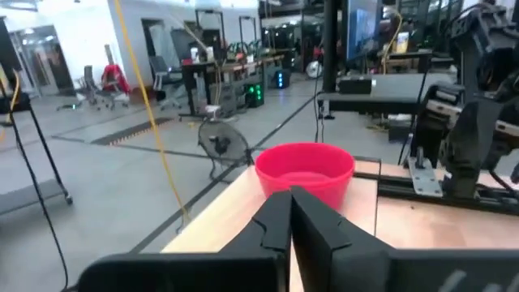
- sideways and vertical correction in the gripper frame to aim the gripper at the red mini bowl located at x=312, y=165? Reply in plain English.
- The alignment correction needed for the red mini bowl located at x=312, y=165 in the gripper's own frame is 59 mm right and 89 mm down.
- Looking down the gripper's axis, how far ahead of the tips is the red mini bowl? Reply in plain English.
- The forward offset of the red mini bowl from the gripper's fingertips along the approach axis is 234 mm.
